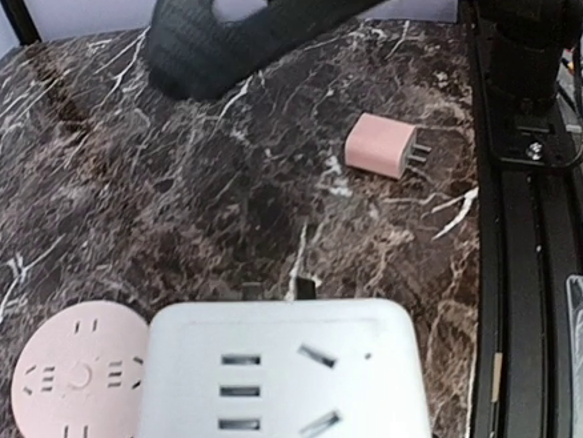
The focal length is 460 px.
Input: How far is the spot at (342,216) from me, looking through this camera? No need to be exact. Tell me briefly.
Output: It's about 0.31 metres away.
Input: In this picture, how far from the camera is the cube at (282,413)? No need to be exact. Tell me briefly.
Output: Depth: 0.08 metres.
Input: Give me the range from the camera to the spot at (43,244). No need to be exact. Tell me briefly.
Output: It's about 0.34 metres away.
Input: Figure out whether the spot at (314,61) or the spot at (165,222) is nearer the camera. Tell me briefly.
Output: the spot at (165,222)
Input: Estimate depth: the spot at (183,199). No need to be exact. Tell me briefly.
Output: I'd estimate 0.35 metres.
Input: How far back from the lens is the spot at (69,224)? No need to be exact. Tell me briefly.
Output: 0.35 metres or so.
